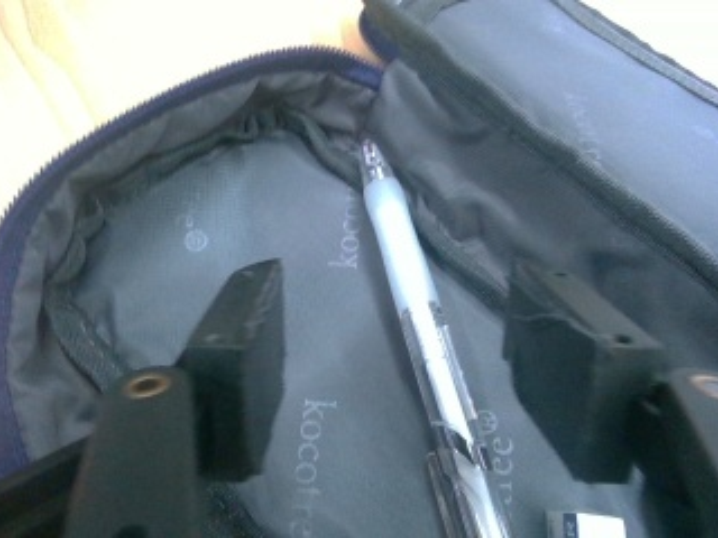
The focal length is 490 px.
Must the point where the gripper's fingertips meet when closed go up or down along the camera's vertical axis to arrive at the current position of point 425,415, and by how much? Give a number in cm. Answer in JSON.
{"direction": "down", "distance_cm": 3.2}

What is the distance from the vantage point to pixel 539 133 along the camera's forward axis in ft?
0.422

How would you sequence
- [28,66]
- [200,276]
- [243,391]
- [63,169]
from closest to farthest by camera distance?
[243,391] → [63,169] → [200,276] → [28,66]

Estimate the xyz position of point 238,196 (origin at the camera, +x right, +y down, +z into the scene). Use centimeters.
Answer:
(-3.8, -2.3, 15.2)

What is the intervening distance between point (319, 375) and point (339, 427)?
1.4 cm

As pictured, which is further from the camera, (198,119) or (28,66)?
(28,66)

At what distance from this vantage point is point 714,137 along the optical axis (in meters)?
0.149

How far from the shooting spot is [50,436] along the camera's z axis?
10.7 cm

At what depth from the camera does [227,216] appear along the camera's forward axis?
148mm

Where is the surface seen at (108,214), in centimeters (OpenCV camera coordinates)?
(-7.4, -1.6, 14.2)

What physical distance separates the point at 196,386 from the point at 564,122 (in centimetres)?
11.7

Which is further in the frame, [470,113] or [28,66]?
[28,66]

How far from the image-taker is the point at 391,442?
125 mm

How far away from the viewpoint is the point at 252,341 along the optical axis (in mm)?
70

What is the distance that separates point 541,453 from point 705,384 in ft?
0.225

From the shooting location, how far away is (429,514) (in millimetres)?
119

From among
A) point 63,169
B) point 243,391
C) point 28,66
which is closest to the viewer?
point 243,391

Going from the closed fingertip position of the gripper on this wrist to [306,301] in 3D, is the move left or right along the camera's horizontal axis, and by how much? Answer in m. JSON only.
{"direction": "left", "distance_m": 0.023}

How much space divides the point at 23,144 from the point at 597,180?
0.600 ft

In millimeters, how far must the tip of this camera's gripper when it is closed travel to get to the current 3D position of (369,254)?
38

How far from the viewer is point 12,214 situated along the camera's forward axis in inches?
4.27

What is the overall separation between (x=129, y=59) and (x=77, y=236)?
0.295 feet

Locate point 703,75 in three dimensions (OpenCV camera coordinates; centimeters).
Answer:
(14.0, -7.9, 19.8)

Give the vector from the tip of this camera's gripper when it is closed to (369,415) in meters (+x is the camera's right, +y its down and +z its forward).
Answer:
(-0.005, 0.032, 0.015)

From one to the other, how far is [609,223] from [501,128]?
0.039 m

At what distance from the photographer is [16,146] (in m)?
0.166

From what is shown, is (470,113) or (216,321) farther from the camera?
(470,113)
